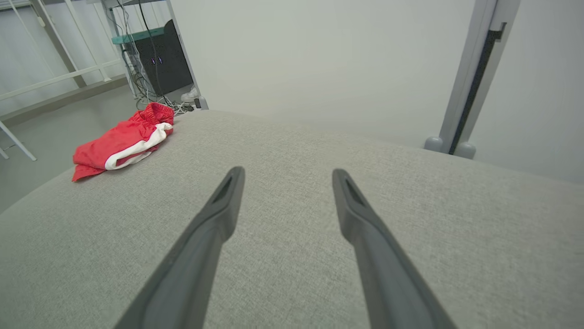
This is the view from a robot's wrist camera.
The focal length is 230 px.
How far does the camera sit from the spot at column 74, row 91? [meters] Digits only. 2.236
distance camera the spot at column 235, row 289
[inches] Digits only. 7.3
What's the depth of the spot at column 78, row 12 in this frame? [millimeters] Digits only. 1989
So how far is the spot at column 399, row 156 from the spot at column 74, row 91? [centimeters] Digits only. 317.3
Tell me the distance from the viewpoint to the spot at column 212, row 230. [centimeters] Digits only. 7.3
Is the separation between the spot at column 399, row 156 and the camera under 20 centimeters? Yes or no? No.
